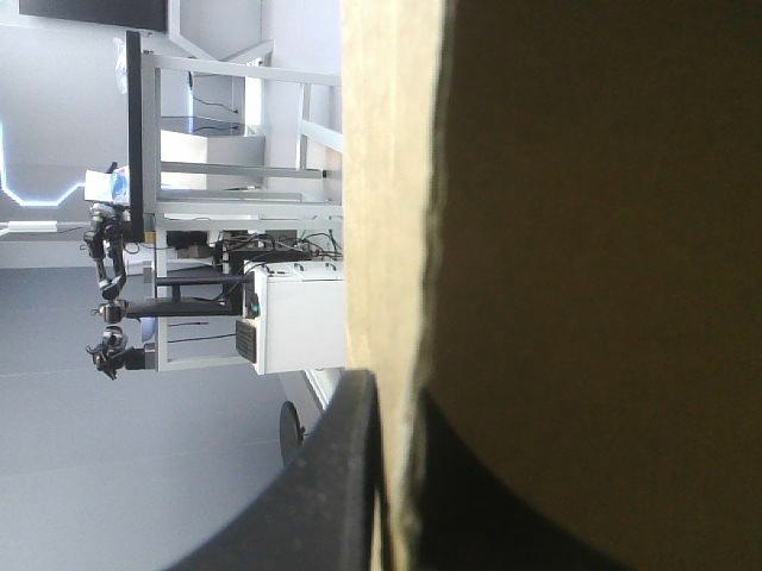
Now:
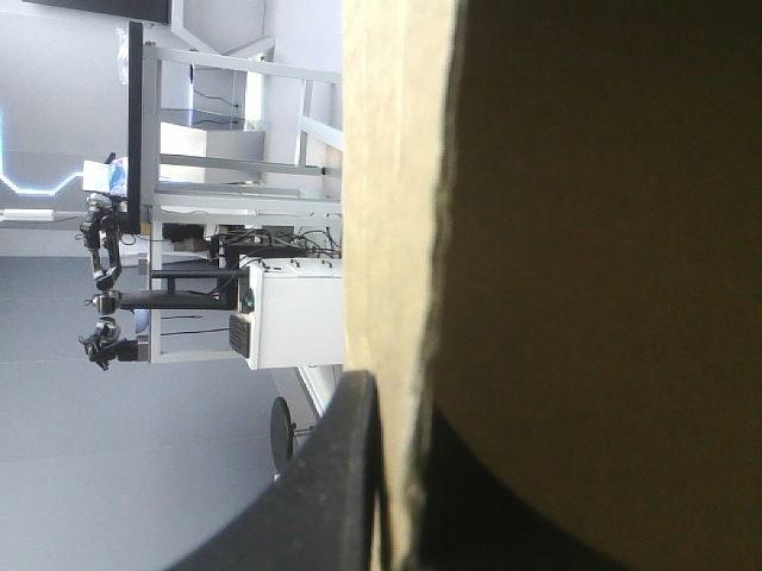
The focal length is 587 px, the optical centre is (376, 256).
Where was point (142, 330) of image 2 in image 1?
[148, 338]
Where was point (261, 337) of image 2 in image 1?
[267, 342]
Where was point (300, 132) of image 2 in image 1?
[300, 136]
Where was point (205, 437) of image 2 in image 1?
[214, 443]
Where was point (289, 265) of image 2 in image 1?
[293, 269]
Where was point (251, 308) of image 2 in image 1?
[257, 313]
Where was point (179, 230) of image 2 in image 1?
[182, 237]
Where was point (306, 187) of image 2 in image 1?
[308, 190]
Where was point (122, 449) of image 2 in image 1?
[131, 457]
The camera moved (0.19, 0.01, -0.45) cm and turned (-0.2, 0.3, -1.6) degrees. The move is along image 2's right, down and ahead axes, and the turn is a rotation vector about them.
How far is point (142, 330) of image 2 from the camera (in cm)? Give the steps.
In image 1: (148, 338)
Lens distortion: small
Without the rotation = (148, 338) rotated by (0.2, -0.3, 1.6) degrees = (142, 330)
Shift in x = 142 - 142 = 0 px, too small to triangulate
Depth by eye ~ 287.7 cm
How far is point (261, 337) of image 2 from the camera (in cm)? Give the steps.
In image 1: (267, 342)
Lens distortion: small
Without the rotation = (267, 342) rotated by (0.2, -0.3, 1.6) degrees = (262, 337)
Shift in x = 262 - 261 = 1 px, too small to triangulate
Depth by eye ~ 254.3 cm
